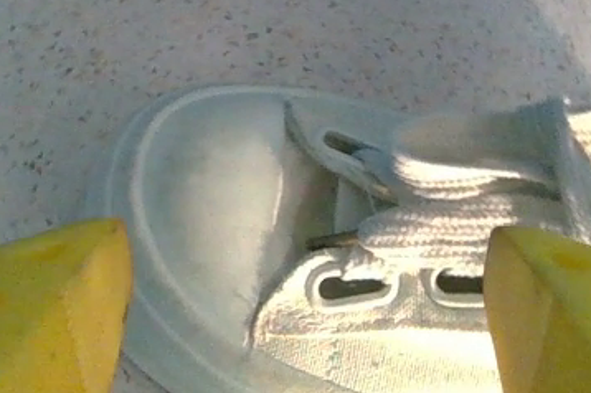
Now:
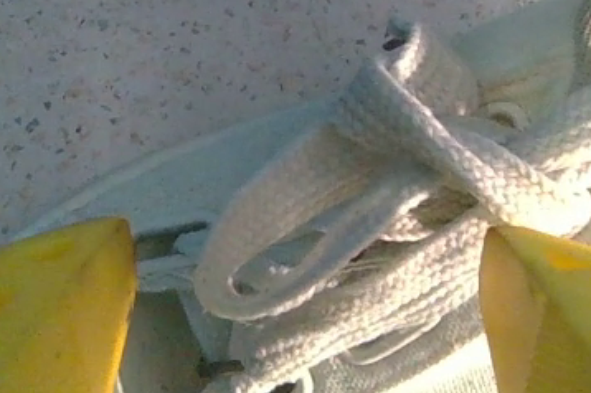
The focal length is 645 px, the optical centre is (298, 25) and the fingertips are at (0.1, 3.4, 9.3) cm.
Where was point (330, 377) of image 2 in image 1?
[411, 297]
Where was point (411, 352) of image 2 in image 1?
[477, 314]
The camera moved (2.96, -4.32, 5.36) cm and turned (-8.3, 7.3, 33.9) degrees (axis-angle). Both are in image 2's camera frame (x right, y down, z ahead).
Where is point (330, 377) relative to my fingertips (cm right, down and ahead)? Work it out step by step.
In image 1: (411, 297)
Lens distortion: small
Corrected for the turn = (411, 297) rotated by (8.3, -7.3, -33.9) degrees = (427, 114)
Disparity in y = 114 - 377 = -263 px
Pixels from centre = 114 - 25 = 89 px
Depth = (focal length * move down - pixels from centre * move ahead) / disparity = (645 * (-4.32) - 89 * 5.36) / (-263) = (-2786.4 - 477.04) / (-263) = -3263.44 / (-263) = 12.4 cm
Right of the camera = (x - centre x) * depth / focal length = (330 - 298) * 12.4 / 645 = 0.6 cm
Down from the camera = (y - centre y) * depth / focal length = (377 - 25) * 12.4 / 645 = 6.8 cm
From the fingertips = (right, down, depth) - fingertips = (0.6, 6.8, 12.4) - (0.1, 3.4, 9.3) = (0.5, 3.4, 3.1) cm
Would closing now pinch that exact spot? no
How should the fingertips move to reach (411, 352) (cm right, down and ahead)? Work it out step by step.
In image 1: (477, 314)
Lens distortion: small
Corrected for the turn = (477, 314) rotated by (8.3, -7.3, -33.9) degrees = (484, 92)
Disparity in y = 92 - 352 = -260 px
Pixels from centre = 92 - 25 = 67 px
Depth = (focal length * move down - pixels from centre * move ahead) / disparity = (645 * (-4.32) - 67 * 5.36) / (-260) = (-2786.4 - 359.12) / (-260) = -3145.52 / (-260) = 12.1 cm
Right of the camera = (x - centre x) * depth / focal length = (411 - 298) * 12.1 / 645 = 2.1 cm
Down from the camera = (y - centre y) * depth / focal length = (352 - 25) * 12.1 / 645 = 6.1 cm
From the fingertips = (right, down, depth) - fingertips = (2.1, 6.1, 12.1) - (0.1, 3.4, 9.3) = (2.0, 2.7, 2.8) cm
Would closing now pinch that exact spot? no
